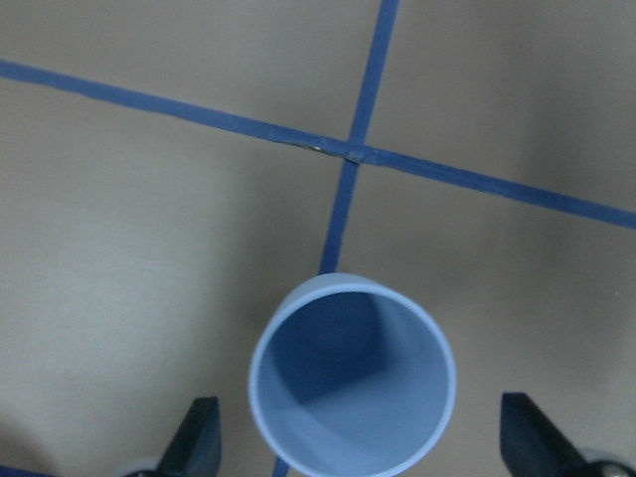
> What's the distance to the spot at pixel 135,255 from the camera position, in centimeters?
29
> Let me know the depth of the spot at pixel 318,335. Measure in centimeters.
29
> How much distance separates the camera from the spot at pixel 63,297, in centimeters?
30
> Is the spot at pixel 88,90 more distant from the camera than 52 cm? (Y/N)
N
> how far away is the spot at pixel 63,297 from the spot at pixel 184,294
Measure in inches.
3
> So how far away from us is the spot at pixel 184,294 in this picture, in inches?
12
